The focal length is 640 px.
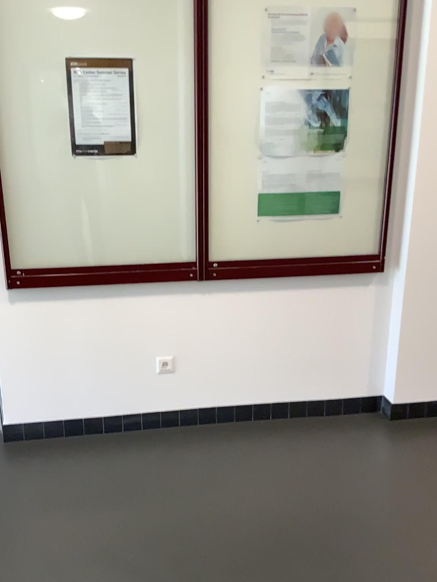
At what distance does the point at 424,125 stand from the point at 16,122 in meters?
1.84

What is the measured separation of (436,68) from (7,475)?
2.67 m

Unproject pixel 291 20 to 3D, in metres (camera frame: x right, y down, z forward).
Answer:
(0.32, -1.19, 2.86)

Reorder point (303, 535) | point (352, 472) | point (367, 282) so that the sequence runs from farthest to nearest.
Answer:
point (367, 282) > point (352, 472) > point (303, 535)

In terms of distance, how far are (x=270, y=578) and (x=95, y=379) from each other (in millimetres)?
1358

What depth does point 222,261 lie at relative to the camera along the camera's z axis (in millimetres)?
3091

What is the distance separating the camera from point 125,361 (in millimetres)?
3164

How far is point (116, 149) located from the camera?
9.40ft

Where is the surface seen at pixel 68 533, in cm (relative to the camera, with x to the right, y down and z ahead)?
(-58, 94, 245)

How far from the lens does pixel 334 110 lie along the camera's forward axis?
2991 mm

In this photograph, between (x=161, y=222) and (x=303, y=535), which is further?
(x=161, y=222)

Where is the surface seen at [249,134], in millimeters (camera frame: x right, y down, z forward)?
(141, -713, 2960)

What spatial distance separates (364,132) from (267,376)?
1291 millimetres

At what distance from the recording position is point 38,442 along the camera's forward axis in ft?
10.3

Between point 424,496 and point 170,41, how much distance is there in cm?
223

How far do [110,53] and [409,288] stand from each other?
178cm

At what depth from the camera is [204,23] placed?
2.80m

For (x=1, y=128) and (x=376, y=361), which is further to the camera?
(x=376, y=361)

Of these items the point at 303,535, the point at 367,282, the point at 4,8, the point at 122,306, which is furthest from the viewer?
the point at 367,282

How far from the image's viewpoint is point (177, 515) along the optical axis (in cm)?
256

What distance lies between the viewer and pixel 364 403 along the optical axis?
347cm

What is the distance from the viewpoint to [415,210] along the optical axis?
10.3 feet

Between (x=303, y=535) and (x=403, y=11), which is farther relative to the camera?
(x=403, y=11)
